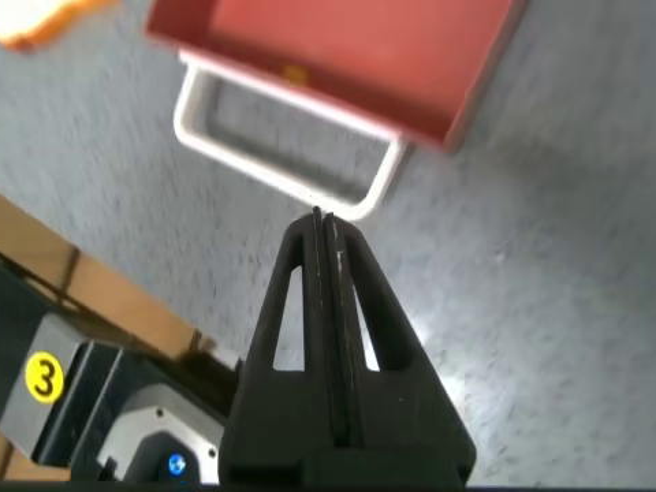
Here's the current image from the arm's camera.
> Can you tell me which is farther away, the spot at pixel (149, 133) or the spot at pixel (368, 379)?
spot at pixel (149, 133)
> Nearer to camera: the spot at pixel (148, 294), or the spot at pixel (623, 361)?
spot at pixel (623, 361)
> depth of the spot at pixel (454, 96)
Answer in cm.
26.8
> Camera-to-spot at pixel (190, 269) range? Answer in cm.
33.0
